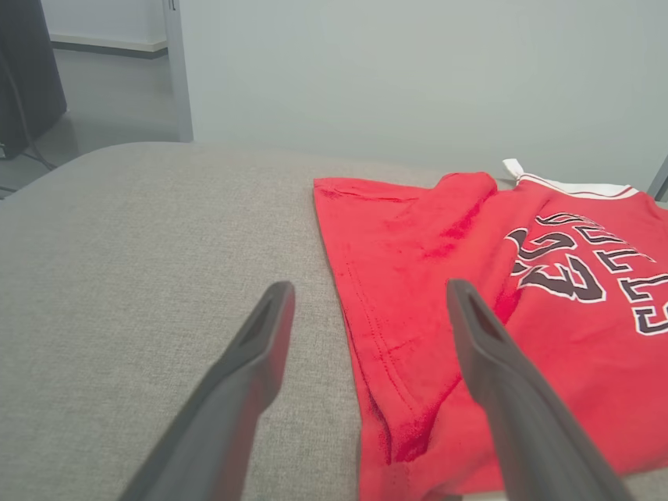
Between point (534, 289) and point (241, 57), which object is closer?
point (534, 289)

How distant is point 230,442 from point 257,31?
2.165 ft

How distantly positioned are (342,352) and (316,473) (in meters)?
0.063

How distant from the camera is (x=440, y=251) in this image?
0.289 meters

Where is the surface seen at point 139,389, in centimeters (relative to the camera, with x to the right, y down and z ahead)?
(-9.6, 6.9, 20.2)

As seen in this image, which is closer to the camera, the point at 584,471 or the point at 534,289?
the point at 584,471

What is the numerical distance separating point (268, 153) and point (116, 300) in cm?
25.5

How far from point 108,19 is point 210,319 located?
107.60 inches

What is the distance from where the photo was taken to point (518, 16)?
564mm

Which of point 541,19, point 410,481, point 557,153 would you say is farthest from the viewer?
point 557,153

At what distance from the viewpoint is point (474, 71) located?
0.619 meters

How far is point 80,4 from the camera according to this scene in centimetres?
221.3

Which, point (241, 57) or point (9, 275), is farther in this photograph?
point (241, 57)

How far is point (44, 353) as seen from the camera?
0.216 meters

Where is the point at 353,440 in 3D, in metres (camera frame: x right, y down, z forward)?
(0.009, 0.090, 0.186)

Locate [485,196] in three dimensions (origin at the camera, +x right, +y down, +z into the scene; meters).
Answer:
(0.137, -0.049, 0.339)

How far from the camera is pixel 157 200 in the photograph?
0.346m

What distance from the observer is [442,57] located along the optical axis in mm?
608

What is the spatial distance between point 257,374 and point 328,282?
0.186 metres

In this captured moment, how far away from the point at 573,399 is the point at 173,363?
20.7 centimetres

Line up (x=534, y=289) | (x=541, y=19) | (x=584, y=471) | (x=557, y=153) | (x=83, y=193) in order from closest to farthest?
(x=584, y=471)
(x=534, y=289)
(x=83, y=193)
(x=541, y=19)
(x=557, y=153)

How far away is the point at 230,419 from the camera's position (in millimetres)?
71

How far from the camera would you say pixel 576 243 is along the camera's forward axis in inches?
11.39
